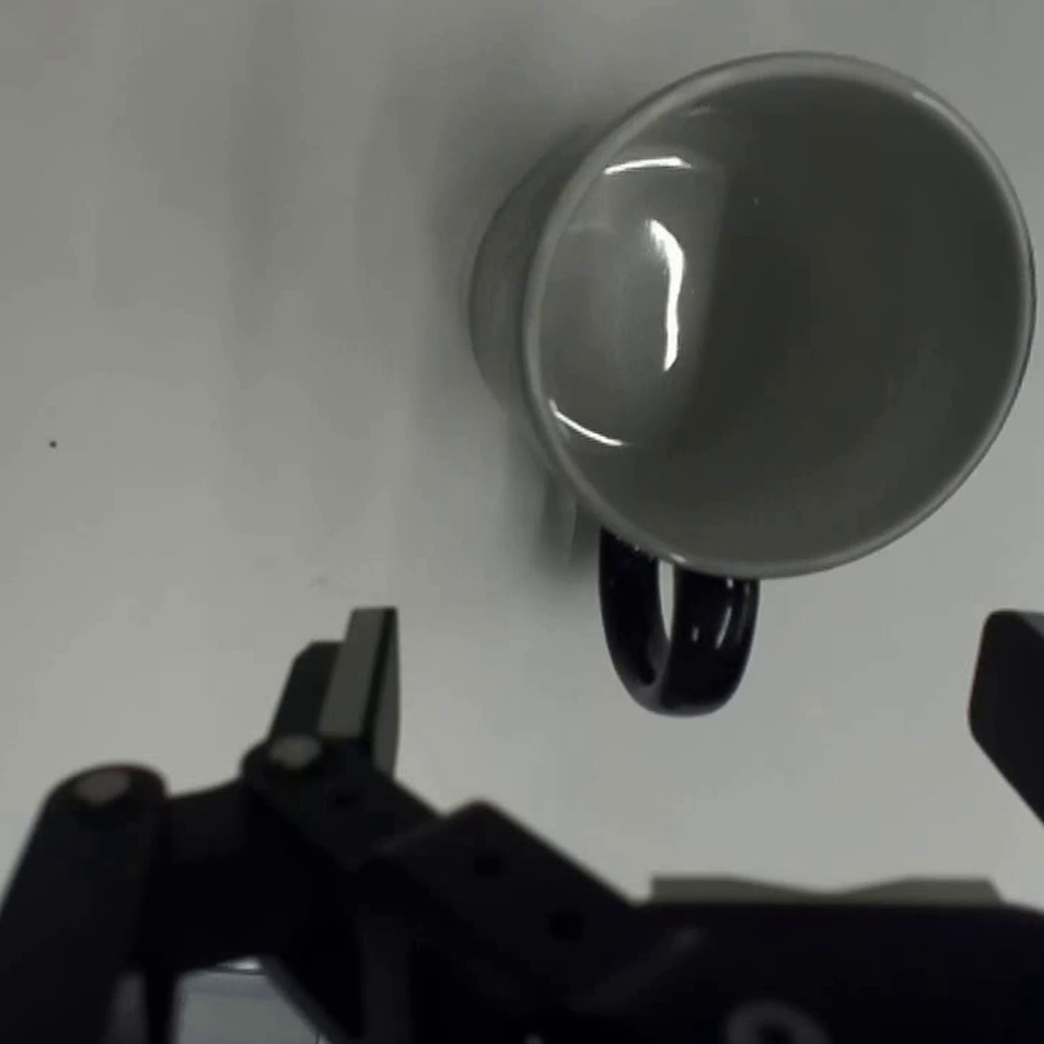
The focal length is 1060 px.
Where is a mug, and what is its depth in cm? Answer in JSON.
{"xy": [753, 287], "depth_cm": 26.1}
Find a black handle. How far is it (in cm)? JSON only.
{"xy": [682, 672], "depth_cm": 22.4}
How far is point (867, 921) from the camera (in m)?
0.095
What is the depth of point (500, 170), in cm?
25.8
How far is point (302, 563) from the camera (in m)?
0.276
